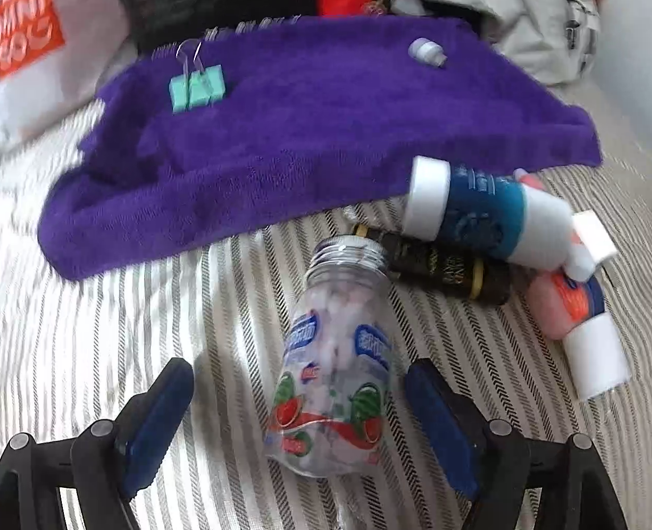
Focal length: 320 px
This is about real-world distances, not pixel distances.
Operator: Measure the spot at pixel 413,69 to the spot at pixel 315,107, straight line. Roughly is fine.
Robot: 11 centimeters
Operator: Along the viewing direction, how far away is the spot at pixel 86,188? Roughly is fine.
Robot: 12 centimeters
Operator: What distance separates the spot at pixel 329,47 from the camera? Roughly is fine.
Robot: 25 centimeters
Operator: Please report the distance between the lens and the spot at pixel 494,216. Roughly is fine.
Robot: 11 centimeters
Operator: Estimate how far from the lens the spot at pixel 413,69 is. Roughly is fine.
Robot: 24 centimeters
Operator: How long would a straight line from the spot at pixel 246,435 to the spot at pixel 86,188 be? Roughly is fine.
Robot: 14 centimeters
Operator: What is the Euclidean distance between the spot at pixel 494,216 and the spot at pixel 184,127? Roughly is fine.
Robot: 20 centimeters
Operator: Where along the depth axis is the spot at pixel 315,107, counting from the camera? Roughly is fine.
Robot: 20 centimeters
